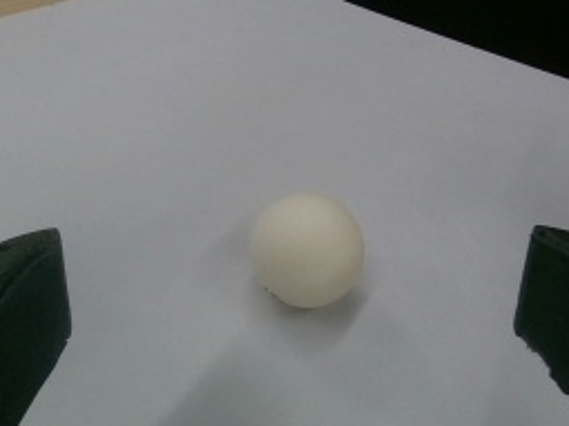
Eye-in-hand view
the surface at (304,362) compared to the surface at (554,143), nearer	The surface at (304,362).
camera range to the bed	Can't see any bed.
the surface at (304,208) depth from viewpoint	161 mm.
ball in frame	True.
